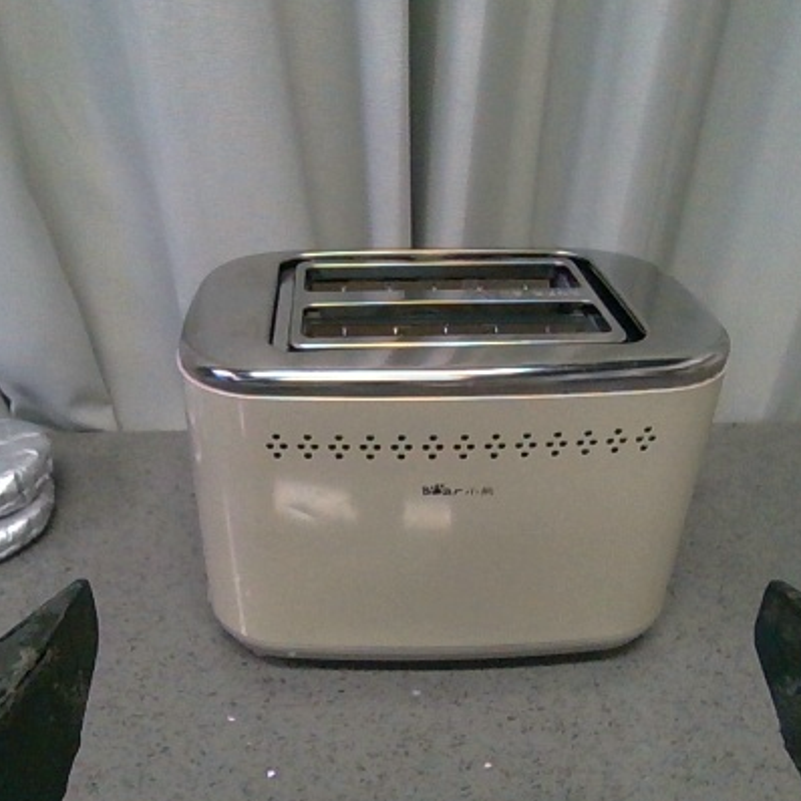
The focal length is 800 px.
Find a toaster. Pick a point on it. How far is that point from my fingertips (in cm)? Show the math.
Where the fingertips would meet: pixel (408, 601), depth ≈ 10.0 cm
Toaster: pixel (449, 443), depth ≈ 34.5 cm
Ahead = object depth - fingertip depth = 34.5 - 10.0 = 24.5 cm
Right of the fingertips ≈ 3.7 cm
Down from the fingertips ≈ -1.3 cm
Distance = √(ahead² + right² + down²) = √(24.5² + 3.7² + (-1.3)²) = 24.8 cm
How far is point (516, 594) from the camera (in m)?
0.40
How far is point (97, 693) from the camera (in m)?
0.41
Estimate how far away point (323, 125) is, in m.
0.55
